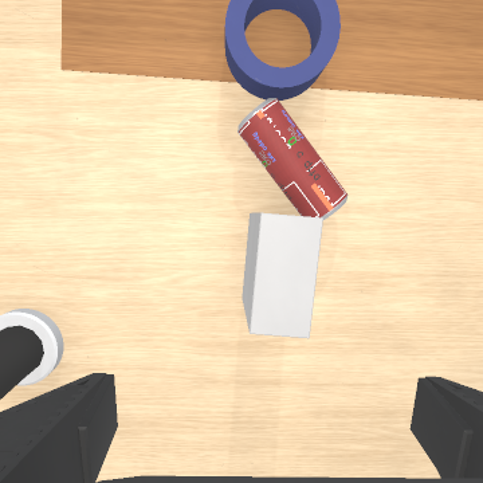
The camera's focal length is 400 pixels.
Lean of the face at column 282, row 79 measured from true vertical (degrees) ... 88°
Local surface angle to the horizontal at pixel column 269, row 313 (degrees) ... 0°
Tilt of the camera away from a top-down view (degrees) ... 5°
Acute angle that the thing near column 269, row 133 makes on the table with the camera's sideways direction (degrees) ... 52°
